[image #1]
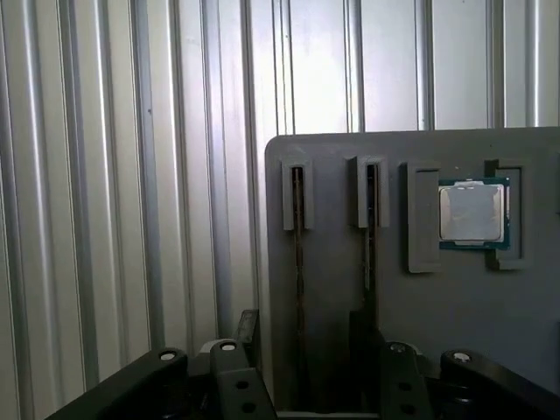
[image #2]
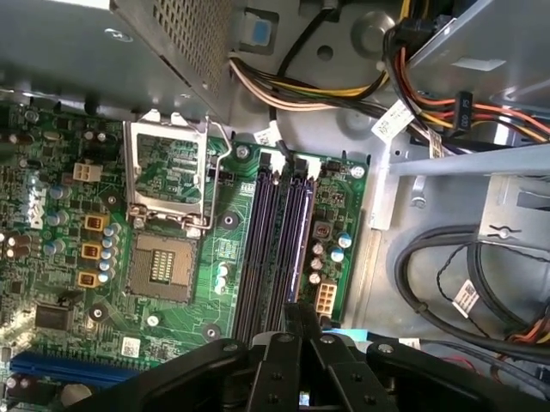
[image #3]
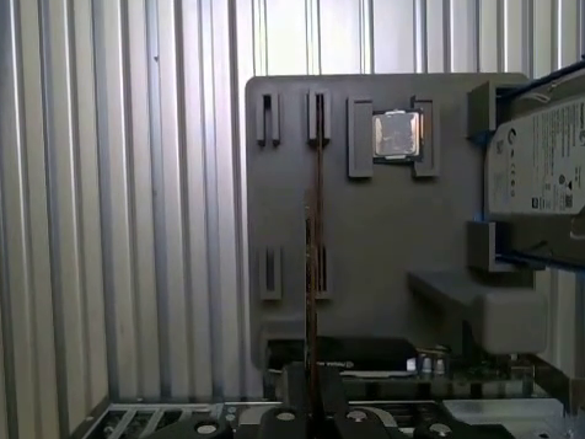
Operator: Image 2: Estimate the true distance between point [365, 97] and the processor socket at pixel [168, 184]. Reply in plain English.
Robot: Around 13.3 centimeters, point to point.
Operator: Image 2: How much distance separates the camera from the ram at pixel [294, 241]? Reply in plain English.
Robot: Somewhere near 21.0 centimeters.
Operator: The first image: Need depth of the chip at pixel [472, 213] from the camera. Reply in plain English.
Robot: Its depth is about 17.8 centimeters.
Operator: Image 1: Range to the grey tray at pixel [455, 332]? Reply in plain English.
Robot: Around 19.0 centimeters.
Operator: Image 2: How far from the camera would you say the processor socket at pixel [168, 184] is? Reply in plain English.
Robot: I'd estimate 21.4 centimeters.
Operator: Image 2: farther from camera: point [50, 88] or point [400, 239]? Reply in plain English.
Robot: Point [400, 239] lies farther out.
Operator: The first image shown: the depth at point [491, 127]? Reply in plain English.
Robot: Approximately 19.0 centimeters.
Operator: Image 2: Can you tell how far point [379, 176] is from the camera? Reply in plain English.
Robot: Somewhere near 22.2 centimeters.
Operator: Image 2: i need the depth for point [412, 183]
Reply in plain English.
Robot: The camera is 22.7 centimeters from point [412, 183].
